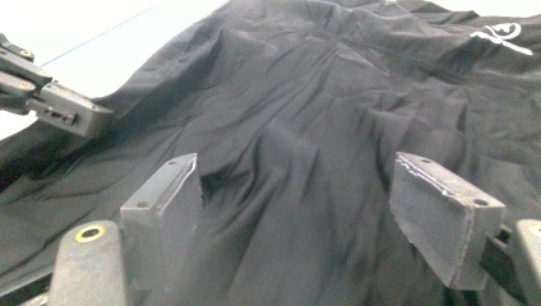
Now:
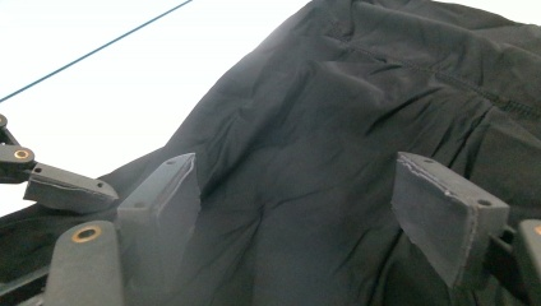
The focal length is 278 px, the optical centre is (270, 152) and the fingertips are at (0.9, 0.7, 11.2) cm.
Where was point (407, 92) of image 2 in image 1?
[292, 45]
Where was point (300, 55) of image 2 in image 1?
[222, 28]
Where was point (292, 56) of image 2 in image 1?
[216, 28]
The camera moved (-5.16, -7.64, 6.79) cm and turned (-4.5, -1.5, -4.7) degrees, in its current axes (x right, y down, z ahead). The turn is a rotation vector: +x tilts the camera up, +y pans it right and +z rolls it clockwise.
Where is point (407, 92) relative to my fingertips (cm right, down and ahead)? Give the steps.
Match in image 1: (292, 45)
Lens distortion: small
Corrected for the turn = (292, 45) rotated by (4.5, 1.5, 4.7) degrees = (310, 21)
Disparity in x = 310 - 407 = -97 px
Pixels from centre = 310 - 270 = 40 px
Depth = (focal length * move right - pixels from centre * move ahead) / disparity = (278 * (-5.16) - 40 * 6.79) / (-97) = (-1434.48 - 271.6) / (-97) = -1706.08 / (-97) = 17.6 cm
Right of the camera = (x - centre x) * depth / focal length = (407 - 270) * 17.6 / 278 = 8.7 cm
Down from the camera = (y - centre y) * depth / focal length = (92 - 152) * 17.6 / 278 = -3.8 cm
From the fingertips = (right, down, depth) - fingertips = (8.7, -3.8, 17.6) - (0.9, 0.7, 11.2) = (7.8, -4.5, 6.4) cm
If I closed now, would that point be between the fingertips? no
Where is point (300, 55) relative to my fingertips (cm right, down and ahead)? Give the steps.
Match in image 1: (222, 28)
Lens distortion: small
Corrected for the turn = (222, 28) rotated by (4.5, 1.5, 4.7) degrees = (239, -2)
Disparity in x = 239 - 300 = -61 px
Pixels from centre = 239 - 270 = -31 px
Depth = (focal length * move right - pixels from centre * move ahead) / disparity = (278 * (-5.16) - (-31) * 6.79) / (-61) = (-1434.48 - (-210.49)) / (-61) = -1223.99 / (-61) = 20.1 cm
Right of the camera = (x - centre x) * depth / focal length = (300 - 270) * 20.1 / 278 = 2.2 cm
Down from the camera = (y - centre y) * depth / focal length = (55 - 152) * 20.1 / 278 = -7.0 cm
From the fingertips = (right, down, depth) - fingertips = (2.2, -7.0, 20.1) - (0.9, 0.7, 11.2) = (1.3, -7.7, 8.9) cm
If I closed now, would that point be between the fingertips? no
